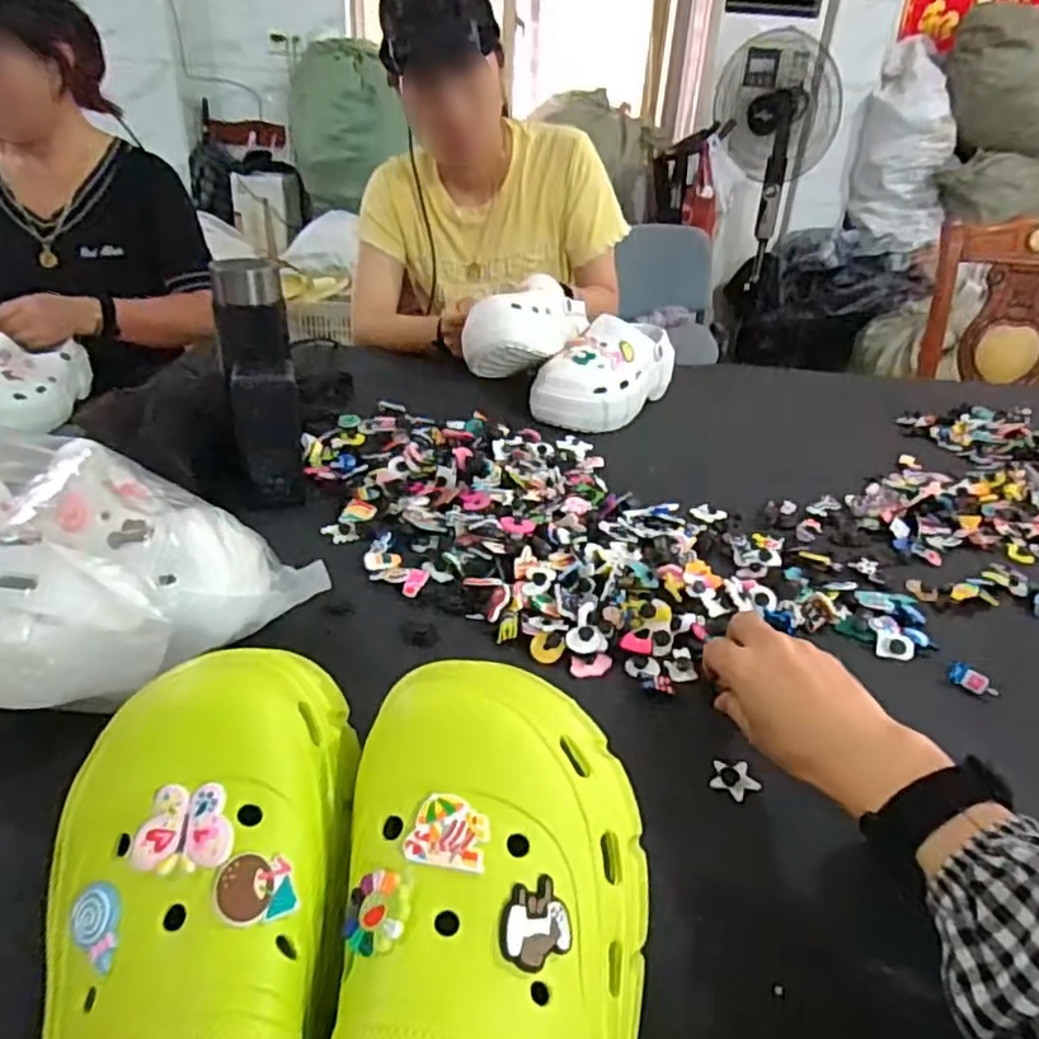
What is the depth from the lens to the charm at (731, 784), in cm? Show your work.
Edges: (708, 784), (762, 785)
True span across the view ≈ 3.2 cm
Span in the image = √((762 − 708)² + (785 − 784)²) = 54 px
Focal length ≈ 720 px
Depth = focal length × true span ÷ span in the image = 720 × 3.2 ÷ 54 = 42.7 cm
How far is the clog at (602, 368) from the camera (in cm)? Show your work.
Edges: (550, 426), (663, 329)
True span across the view ≈ 19.3 cm
Span in the image = √((663 − 550)² + (426 − 329)²) = 149 px
Depth = focal length × true span ÷ span in the image = 720 × 19.3 ÷ 149 = 93.3 cm
